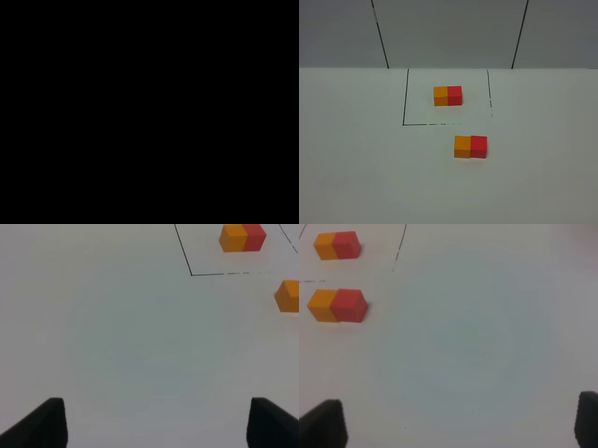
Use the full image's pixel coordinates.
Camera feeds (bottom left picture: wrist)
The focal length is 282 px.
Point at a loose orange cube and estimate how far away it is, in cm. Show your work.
Position in the image: (288, 296)
Edge pixels: (286, 280), (286, 311)
Apparent size = 311 − 280 = 31 px
Actual size ≈ 5.2 cm
Depth = focal length × actual size ÷ apparent size = 282 × 5.2 ÷ 31 = 47.3 cm
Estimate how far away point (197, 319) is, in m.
0.448
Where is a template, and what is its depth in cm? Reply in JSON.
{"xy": [205, 259], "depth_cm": 55.5}
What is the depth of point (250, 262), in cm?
55.8
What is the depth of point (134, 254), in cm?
54.5
